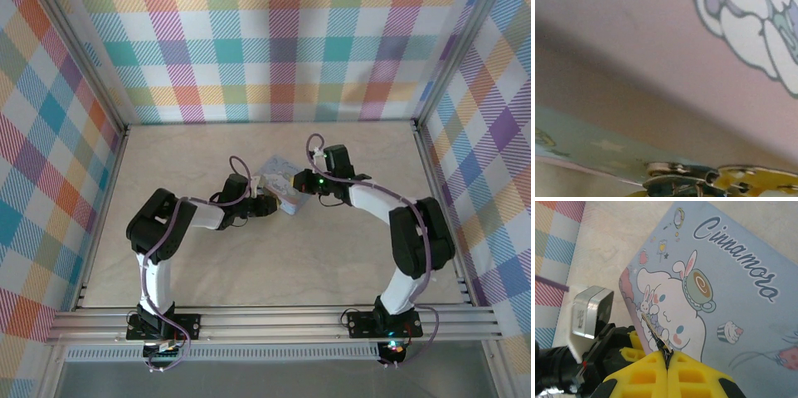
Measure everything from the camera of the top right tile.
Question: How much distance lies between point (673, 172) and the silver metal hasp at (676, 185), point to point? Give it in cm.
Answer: 0.5 centimeters

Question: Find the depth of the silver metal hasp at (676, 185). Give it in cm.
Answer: 7.4 centimeters

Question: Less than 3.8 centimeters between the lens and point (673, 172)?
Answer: no

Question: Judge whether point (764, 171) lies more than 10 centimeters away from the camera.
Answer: no

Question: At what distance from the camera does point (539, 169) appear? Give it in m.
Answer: 0.088 meters

